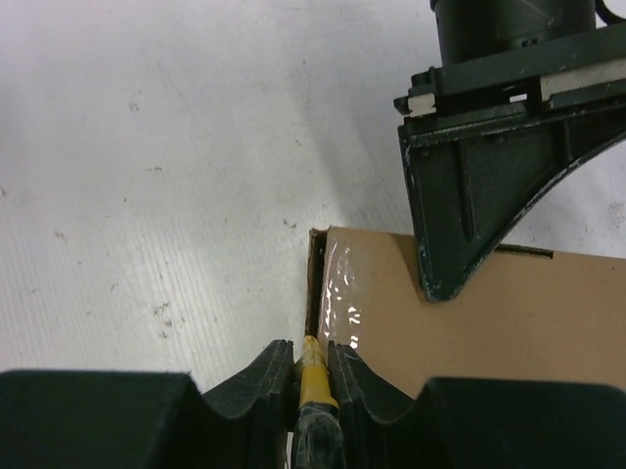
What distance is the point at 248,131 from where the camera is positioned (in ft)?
0.885

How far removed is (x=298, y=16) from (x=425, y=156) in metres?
0.193

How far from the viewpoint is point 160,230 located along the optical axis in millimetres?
254

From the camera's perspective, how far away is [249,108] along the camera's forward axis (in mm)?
273

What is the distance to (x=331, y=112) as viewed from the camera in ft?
0.899

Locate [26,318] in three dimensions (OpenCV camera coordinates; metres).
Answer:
(-0.180, 0.054, 0.241)

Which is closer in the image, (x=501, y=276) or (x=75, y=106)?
(x=501, y=276)

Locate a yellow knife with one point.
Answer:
(315,382)

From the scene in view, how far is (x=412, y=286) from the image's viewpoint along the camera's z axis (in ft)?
0.620

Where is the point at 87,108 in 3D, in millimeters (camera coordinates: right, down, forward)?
(-158, -88, 270)

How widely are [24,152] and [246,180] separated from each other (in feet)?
0.509

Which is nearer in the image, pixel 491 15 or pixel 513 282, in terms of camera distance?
pixel 491 15

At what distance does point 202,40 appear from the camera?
0.927 feet

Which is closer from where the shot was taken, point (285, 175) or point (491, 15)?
point (491, 15)

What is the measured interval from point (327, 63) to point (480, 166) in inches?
6.62

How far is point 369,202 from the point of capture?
0.262 meters

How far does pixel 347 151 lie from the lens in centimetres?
26.8

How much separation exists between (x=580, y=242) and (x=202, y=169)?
0.263 metres
